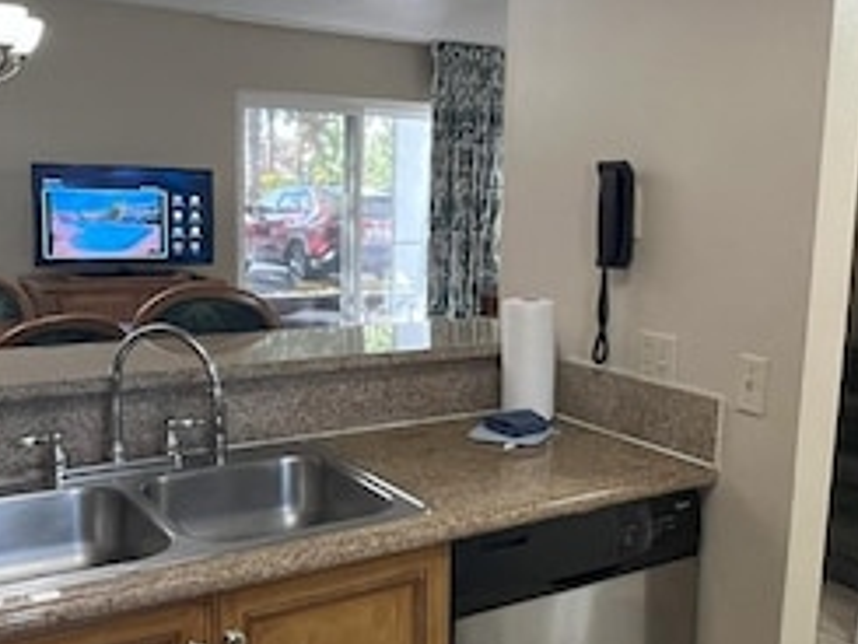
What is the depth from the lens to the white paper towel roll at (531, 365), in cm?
235.2
